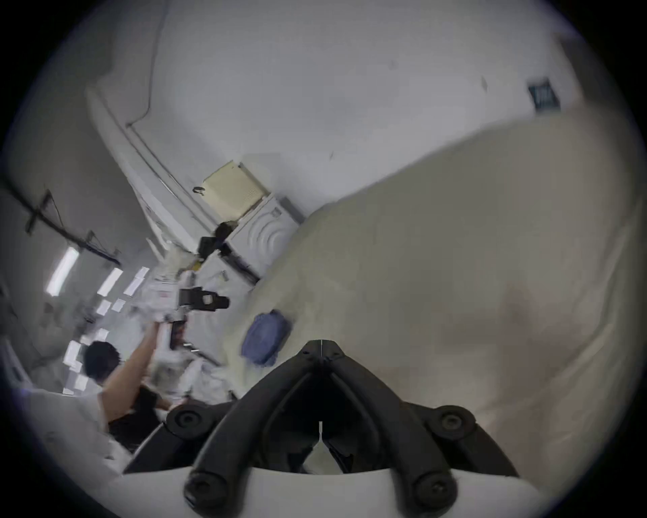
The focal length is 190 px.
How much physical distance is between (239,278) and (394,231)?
1.027 metres

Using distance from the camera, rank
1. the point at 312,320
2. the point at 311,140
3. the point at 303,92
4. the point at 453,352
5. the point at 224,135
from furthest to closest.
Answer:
the point at 224,135 > the point at 311,140 > the point at 303,92 > the point at 312,320 > the point at 453,352

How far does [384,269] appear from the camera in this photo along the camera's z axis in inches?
17.51

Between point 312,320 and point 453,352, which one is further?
point 312,320

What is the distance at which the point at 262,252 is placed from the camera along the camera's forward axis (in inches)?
52.19

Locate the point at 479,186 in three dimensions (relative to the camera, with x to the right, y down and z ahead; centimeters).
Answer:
(41.6, -19.4, 37.8)

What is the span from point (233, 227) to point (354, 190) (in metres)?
1.013

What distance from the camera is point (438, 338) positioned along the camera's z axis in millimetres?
243

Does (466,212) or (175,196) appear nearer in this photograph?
(466,212)

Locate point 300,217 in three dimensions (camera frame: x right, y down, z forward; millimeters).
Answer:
(-207, -382, 1690)

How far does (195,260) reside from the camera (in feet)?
3.934

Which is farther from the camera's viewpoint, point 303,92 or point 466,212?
point 303,92

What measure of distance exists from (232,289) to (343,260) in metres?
0.860

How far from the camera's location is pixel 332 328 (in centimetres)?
42.1

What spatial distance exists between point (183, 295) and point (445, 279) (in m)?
0.526

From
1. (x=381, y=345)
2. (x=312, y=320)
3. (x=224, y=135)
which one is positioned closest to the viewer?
(x=381, y=345)

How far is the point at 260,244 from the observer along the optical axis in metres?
1.325

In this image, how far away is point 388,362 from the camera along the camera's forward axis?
0.897 ft

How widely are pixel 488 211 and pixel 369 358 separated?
39.7 cm

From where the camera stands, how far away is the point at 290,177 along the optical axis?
4.601 feet

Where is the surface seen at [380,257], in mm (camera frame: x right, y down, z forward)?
(150, -6, 490)

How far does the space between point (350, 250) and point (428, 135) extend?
0.734 meters

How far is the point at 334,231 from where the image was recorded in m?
0.870
